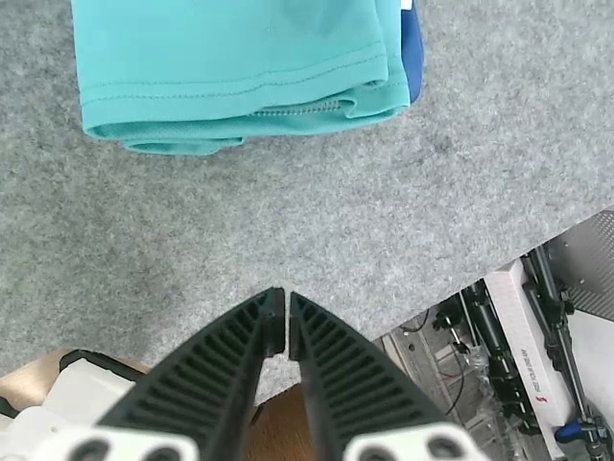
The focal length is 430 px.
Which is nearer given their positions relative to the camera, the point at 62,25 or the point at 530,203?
the point at 62,25

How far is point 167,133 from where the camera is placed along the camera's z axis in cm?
19.7

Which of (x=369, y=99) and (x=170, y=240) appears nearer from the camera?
(x=369, y=99)

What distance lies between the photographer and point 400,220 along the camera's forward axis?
0.296 metres

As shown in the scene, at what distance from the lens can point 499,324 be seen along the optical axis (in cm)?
114.6

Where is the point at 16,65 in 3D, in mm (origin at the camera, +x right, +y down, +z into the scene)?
(-154, -85, 222)

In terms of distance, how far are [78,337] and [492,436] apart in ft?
4.666

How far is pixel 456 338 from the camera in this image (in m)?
1.207

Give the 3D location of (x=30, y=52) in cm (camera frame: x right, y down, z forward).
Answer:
(-14.8, -9.2, 22.3)

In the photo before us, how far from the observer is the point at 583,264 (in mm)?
966

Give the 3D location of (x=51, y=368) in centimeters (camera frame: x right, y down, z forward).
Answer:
(-15.4, 8.0, 25.3)

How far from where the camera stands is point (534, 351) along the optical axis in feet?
3.509

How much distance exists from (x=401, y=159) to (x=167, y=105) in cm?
15.7

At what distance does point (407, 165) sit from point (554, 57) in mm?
133

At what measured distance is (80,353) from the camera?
25.1 centimetres

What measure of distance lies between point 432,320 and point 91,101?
1.162 metres

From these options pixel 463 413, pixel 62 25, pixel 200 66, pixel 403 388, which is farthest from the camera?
pixel 463 413

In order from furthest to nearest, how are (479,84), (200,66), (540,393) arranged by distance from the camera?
1. (540,393)
2. (479,84)
3. (200,66)

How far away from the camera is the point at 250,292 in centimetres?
27.5

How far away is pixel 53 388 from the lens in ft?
0.777

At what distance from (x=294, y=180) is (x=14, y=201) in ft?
0.503

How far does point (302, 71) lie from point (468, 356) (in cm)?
118.4
